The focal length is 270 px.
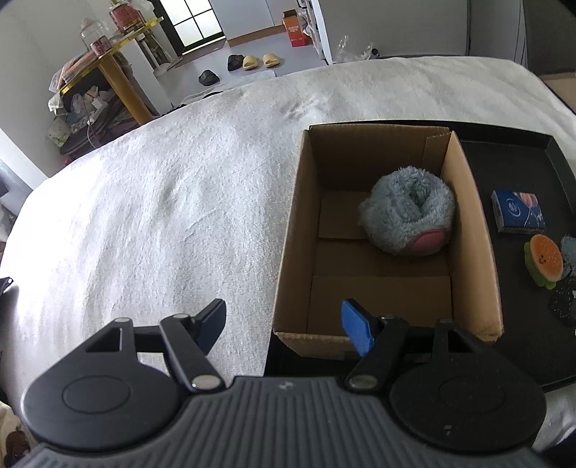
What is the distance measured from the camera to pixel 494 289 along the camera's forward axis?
124mm

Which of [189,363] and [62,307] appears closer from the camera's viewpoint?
[189,363]

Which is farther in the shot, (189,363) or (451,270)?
(451,270)

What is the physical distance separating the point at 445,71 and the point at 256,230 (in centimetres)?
49.2

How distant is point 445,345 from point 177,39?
3152 millimetres

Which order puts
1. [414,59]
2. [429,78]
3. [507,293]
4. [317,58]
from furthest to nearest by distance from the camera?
[317,58] > [414,59] > [429,78] > [507,293]

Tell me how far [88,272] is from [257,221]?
32.1 centimetres

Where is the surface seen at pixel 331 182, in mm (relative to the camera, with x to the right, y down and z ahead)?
(50, -62, 280)

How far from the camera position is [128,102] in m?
0.81

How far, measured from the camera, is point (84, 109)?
909 mm

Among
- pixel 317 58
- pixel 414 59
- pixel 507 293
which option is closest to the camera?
pixel 507 293

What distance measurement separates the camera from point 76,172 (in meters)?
0.59

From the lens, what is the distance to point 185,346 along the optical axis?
0.07m

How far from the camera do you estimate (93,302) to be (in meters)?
0.33

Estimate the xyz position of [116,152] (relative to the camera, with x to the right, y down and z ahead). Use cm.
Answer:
(-41.9, -21.7, 54.5)

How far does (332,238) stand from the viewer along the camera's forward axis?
261 millimetres

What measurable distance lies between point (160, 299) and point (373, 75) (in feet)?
1.72

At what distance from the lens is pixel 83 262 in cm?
38.4

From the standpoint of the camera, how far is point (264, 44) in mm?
1713

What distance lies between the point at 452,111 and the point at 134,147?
25.52 inches

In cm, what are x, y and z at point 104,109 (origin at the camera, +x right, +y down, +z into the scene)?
(-85.3, -61.6, 94.3)

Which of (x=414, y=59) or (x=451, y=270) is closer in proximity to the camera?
(x=451, y=270)

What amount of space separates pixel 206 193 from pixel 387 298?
28.1 cm
